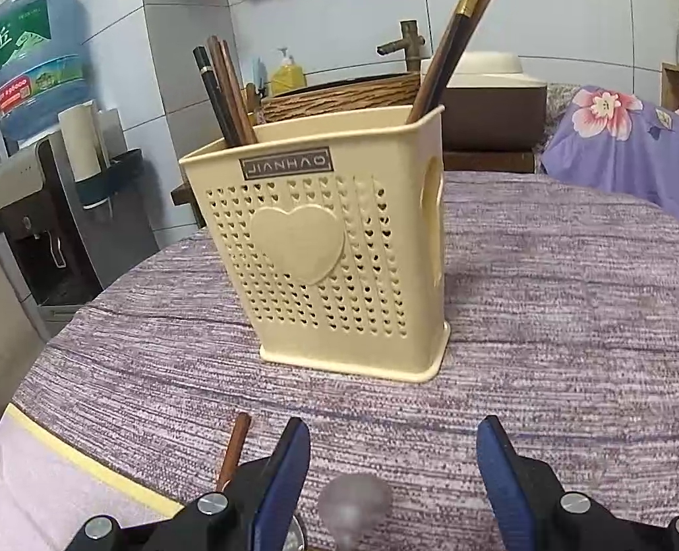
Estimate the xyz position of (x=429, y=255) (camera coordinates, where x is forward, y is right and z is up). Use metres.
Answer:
(0.207, 0.046, 0.011)

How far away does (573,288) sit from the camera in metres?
0.28

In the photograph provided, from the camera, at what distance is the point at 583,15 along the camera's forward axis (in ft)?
2.63

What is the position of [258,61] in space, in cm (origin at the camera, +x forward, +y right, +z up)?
(109.7, -26.1, 65.3)

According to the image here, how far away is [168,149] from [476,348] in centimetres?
91.7

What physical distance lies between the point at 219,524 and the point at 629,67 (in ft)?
4.30

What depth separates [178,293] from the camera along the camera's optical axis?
1.359ft

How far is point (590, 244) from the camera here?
0.34 meters

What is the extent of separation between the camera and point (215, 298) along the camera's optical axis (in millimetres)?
387

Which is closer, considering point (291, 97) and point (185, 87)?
point (291, 97)

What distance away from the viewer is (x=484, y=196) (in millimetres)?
474

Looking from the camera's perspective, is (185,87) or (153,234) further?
(153,234)

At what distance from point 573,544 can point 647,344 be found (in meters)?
0.23

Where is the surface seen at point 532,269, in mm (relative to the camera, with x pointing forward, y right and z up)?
(319, 164, 8)

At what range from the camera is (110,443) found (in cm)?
24.5

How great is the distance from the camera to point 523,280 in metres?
0.31

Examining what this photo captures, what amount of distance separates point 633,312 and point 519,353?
0.11 m

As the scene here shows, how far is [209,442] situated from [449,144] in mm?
649

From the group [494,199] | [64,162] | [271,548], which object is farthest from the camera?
[64,162]

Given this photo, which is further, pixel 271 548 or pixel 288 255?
pixel 288 255

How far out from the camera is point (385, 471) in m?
0.19

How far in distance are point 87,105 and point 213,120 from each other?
1.342ft

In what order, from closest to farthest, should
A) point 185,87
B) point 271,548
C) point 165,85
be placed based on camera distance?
point 271,548, point 165,85, point 185,87
